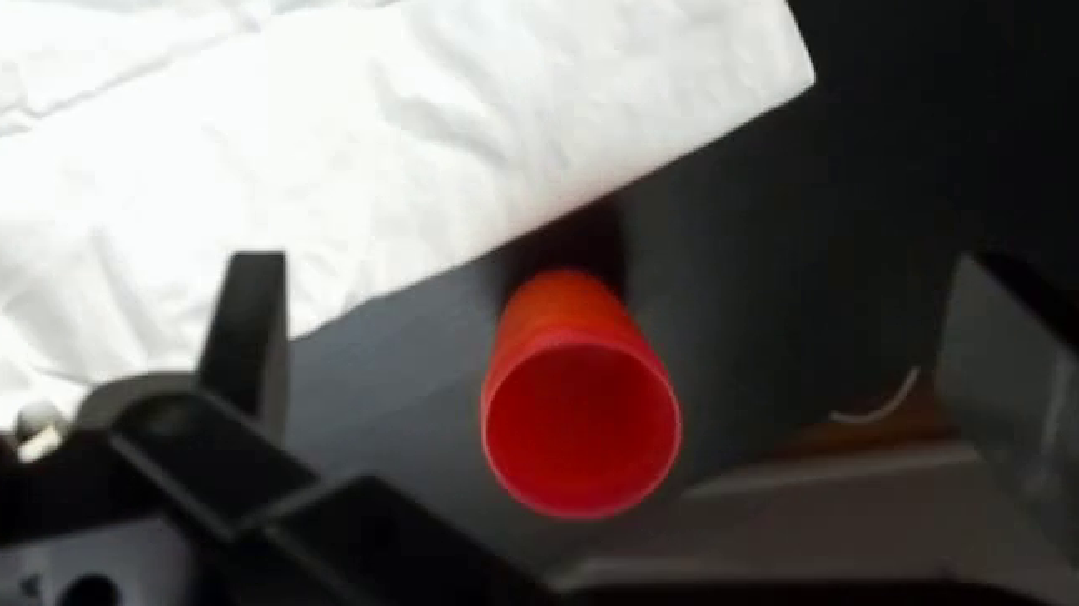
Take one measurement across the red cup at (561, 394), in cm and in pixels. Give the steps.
Physical size ~ 7.9 cm
Edge pixels: (482, 394), (673, 394)
Size in the image = 673 - 482 = 191 px
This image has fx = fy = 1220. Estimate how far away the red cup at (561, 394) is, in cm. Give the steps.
Depth = focal length * physical size / size in the image = 1220 * 7.9 / 191 = 50.5 cm
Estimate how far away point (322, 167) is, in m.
0.545
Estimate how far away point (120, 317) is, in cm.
57.3
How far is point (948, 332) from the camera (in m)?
0.161
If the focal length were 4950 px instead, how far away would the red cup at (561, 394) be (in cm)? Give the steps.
Depth = focal length * physical size / size in the image = 4950 * 7.9 / 191 = 204.7 cm
